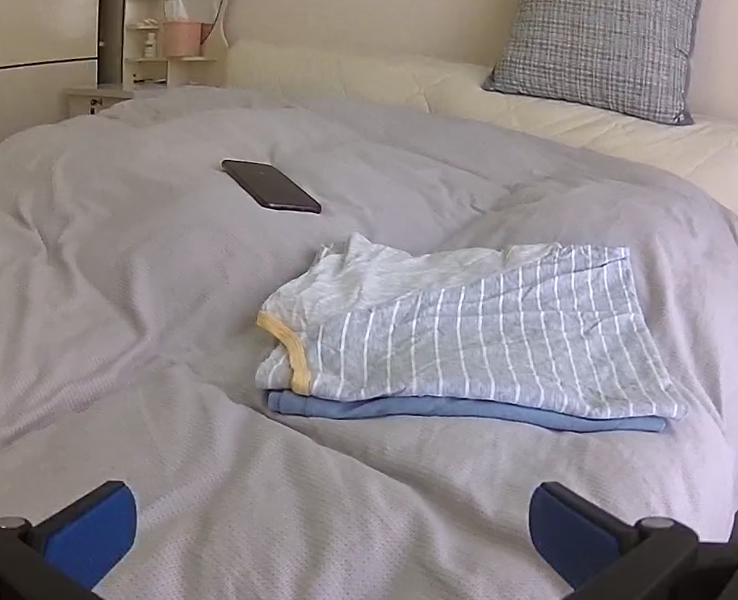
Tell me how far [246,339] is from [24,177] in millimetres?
619

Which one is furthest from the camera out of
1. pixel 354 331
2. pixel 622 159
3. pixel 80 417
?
pixel 622 159

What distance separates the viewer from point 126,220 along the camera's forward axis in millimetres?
661

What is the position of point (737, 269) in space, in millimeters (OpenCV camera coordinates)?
(511, -51, 719)

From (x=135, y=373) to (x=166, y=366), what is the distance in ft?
0.091

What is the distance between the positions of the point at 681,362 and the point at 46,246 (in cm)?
73.0

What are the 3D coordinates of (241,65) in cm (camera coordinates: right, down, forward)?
(-35.5, -67.6, 160.3)

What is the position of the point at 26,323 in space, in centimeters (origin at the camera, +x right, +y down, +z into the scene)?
(-33.1, 1.8, 51.4)

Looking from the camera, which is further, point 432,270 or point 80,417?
point 432,270

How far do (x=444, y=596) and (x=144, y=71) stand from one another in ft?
7.478

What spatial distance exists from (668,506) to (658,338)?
0.235 meters

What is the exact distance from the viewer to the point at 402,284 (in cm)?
55.2

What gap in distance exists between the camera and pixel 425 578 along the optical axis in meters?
0.284

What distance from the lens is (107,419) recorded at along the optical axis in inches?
15.78

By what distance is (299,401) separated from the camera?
42.1cm

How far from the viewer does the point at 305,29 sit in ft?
5.327

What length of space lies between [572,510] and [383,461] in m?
0.264

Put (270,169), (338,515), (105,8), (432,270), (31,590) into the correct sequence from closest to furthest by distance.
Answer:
(31,590), (338,515), (432,270), (270,169), (105,8)

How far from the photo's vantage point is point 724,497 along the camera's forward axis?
0.399 meters

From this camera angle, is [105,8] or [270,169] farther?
[105,8]

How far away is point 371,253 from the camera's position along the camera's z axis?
589 millimetres

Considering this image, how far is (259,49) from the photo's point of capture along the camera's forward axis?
5.215ft

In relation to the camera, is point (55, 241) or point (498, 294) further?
point (55, 241)
